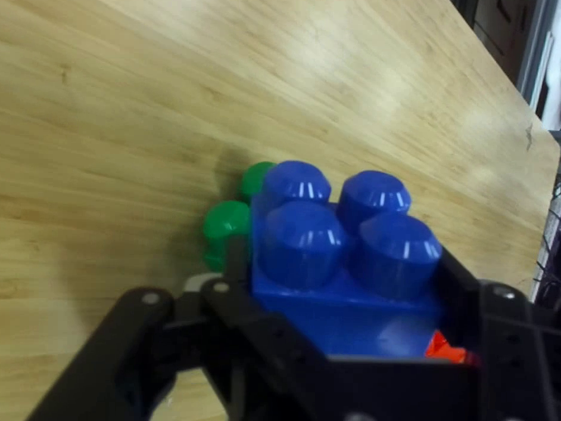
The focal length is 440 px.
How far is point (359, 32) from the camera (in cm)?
29.8
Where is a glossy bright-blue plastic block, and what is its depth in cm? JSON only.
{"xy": [346, 254], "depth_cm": 15.3}
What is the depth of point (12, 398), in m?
0.17
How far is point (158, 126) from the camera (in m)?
0.20
